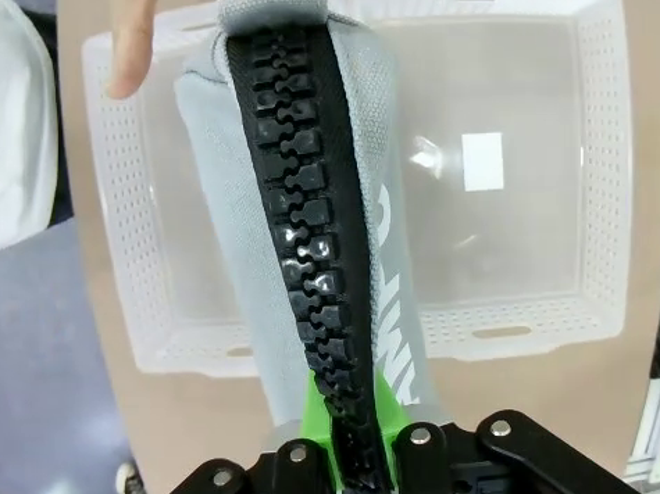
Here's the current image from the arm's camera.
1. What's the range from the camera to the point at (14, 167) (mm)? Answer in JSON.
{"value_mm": 463}
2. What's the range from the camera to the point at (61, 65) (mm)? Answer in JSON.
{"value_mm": 425}
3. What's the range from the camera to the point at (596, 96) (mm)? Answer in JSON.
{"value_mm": 374}
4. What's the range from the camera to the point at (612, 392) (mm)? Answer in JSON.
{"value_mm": 477}
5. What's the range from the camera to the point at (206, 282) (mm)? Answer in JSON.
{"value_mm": 471}
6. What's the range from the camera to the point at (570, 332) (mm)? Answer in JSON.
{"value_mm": 390}
